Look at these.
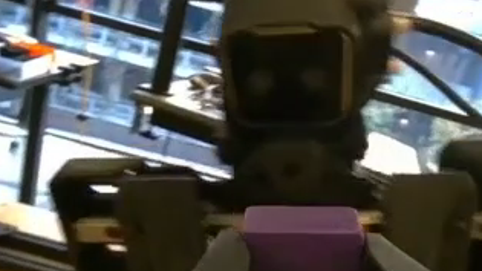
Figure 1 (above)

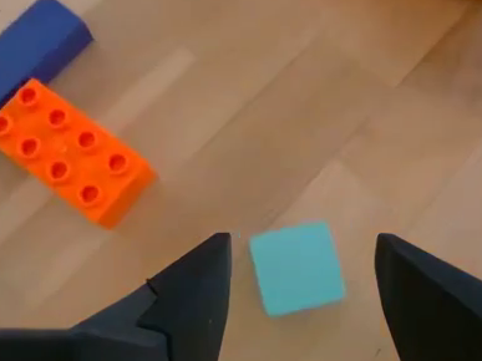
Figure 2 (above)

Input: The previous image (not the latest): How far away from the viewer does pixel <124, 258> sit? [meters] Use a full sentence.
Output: Pixel <124, 258> appears at a camera distance of 0.2 meters.
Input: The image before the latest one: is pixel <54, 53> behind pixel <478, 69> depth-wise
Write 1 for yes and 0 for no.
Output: 0
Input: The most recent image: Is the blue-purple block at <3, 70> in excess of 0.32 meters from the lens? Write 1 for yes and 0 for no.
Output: 0
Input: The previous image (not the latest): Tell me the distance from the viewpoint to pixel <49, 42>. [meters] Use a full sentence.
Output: Seen from the camera, pixel <49, 42> lies at a depth of 3.4 meters.
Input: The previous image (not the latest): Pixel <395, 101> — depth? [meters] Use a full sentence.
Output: The camera is separated from pixel <395, 101> by 3.4 meters.
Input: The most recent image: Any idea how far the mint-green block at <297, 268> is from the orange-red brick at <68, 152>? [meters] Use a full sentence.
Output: The distance from the mint-green block at <297, 268> to the orange-red brick at <68, 152> is 0.1 meters.
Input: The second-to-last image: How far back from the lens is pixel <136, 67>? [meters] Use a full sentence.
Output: Pixel <136, 67> lies at roughly 3.4 meters from the camera.
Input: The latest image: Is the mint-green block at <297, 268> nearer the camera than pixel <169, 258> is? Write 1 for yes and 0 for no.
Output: 1
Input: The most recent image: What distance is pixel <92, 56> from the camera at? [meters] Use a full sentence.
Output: Pixel <92, 56> is at a depth of 0.2 meters.
